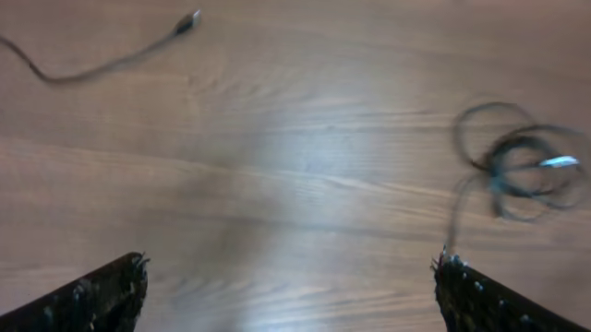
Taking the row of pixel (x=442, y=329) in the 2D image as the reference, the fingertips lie above it.
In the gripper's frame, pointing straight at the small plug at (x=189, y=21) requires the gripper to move up.
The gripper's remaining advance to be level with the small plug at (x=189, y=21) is 41.3 centimeters.
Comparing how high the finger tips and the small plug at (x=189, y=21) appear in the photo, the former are lower.
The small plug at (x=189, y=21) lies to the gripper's left.
